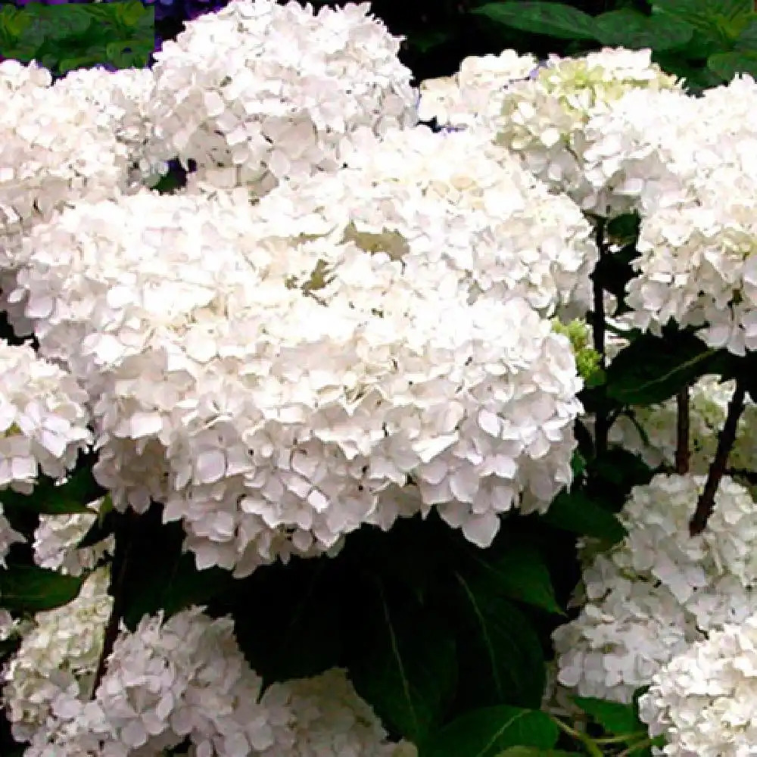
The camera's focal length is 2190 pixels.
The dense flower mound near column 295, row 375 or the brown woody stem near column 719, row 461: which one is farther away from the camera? the brown woody stem
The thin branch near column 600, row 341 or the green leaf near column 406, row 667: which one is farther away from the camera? the thin branch
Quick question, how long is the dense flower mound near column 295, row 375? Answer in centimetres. 23.8 cm
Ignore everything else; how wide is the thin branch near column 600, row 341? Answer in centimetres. 0.5 cm
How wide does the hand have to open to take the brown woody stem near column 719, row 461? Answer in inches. 0.3 in
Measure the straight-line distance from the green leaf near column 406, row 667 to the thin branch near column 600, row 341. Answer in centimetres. 26.3 cm
